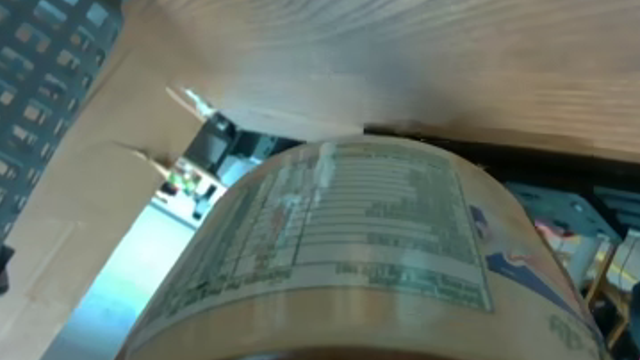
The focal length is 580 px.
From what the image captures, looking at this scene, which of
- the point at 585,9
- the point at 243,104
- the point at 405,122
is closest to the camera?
the point at 585,9

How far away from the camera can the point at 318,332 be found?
0.059 metres

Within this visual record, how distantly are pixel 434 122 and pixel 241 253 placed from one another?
368 millimetres

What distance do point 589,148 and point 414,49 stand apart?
0.118 m

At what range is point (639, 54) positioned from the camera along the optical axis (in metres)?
0.232

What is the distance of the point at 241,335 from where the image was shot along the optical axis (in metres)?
0.061

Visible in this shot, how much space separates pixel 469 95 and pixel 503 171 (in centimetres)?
7.0

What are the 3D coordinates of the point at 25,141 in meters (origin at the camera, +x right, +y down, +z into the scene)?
(-0.229, -0.030, 0.466)

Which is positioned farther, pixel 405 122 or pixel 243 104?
pixel 243 104

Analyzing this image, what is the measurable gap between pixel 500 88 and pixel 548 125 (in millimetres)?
38

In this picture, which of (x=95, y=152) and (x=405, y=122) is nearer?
(x=405, y=122)

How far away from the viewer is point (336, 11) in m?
0.354

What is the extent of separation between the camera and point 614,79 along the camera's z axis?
258mm

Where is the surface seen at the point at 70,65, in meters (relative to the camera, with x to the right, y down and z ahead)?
(-0.200, -0.093, 0.477)

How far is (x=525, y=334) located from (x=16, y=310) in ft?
2.881

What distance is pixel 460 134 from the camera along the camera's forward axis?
1.371ft

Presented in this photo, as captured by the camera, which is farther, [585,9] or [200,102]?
[200,102]

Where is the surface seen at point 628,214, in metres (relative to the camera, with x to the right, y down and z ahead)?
(0.195, 0.022, 0.353)

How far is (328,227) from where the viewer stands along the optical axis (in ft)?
0.241

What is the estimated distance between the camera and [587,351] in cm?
6.8

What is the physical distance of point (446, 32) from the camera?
0.303 meters

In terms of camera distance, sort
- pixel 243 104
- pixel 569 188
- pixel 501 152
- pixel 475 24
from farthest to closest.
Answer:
pixel 243 104 > pixel 501 152 > pixel 569 188 > pixel 475 24
